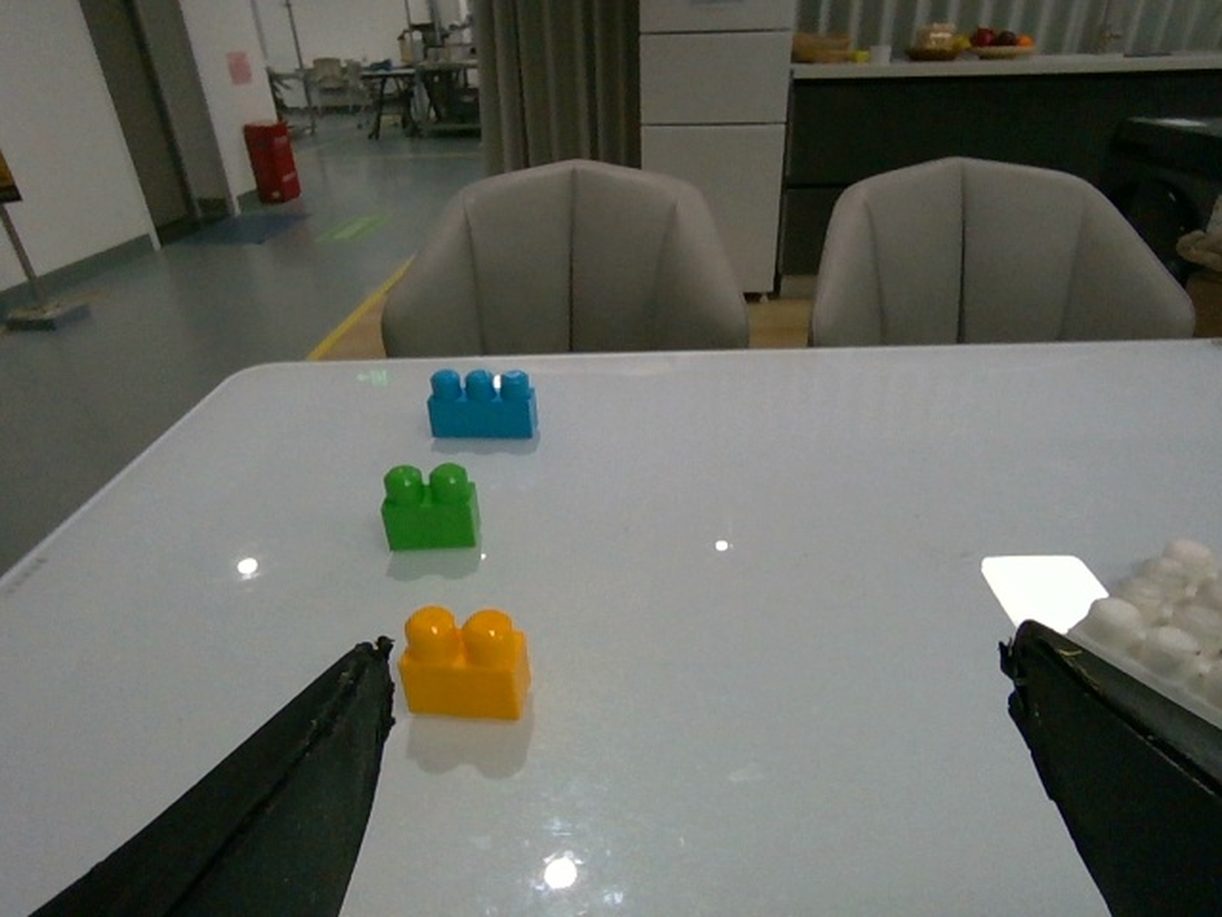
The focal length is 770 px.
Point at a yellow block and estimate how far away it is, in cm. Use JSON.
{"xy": [463, 663], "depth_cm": 39.8}
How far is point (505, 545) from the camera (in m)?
0.562
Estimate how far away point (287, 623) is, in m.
0.496
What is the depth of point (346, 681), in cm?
8.9
